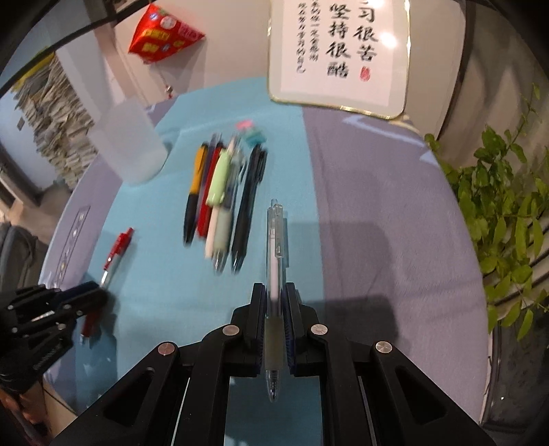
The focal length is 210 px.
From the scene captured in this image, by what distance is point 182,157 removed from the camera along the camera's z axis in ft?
0.76

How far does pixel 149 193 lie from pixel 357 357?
0.24 m

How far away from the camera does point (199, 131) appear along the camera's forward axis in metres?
0.26

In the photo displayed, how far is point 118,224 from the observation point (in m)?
0.20

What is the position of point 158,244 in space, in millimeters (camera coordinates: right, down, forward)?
(-104, 9, 174)

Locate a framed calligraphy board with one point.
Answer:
(338, 51)

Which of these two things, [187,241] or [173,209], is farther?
[173,209]

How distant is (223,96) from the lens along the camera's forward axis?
0.31 m

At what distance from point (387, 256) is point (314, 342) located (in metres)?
0.10

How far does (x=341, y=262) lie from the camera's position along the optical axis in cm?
14.3

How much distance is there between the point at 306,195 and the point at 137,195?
0.20 m

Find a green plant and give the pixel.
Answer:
(498,206)

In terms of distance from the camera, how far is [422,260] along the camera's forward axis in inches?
5.16

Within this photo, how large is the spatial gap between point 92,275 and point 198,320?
0.15 m

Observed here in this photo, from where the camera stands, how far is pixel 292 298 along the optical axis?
0.10m

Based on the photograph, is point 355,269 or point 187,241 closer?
point 355,269

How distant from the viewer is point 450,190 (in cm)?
15.6

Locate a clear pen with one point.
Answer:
(275, 240)

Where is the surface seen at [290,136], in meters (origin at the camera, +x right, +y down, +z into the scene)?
(0.020, -0.110, 0.219)

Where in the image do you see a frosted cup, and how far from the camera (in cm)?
(129,144), 17.6 cm

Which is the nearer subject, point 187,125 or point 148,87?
point 187,125
